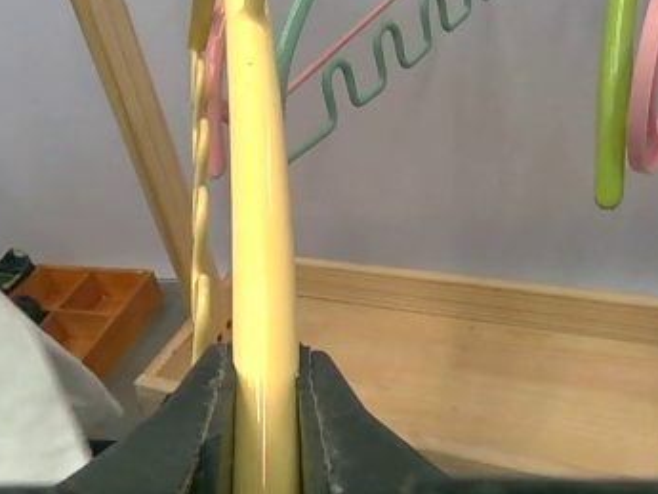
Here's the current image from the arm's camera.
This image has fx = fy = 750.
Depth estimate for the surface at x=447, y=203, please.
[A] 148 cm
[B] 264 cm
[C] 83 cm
[C]
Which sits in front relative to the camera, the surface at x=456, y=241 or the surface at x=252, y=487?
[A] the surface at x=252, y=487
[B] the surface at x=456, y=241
[A]
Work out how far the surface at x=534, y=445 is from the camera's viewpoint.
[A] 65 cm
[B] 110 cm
[A]
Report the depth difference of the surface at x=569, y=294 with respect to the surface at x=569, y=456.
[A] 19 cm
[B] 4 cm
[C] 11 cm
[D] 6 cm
[C]
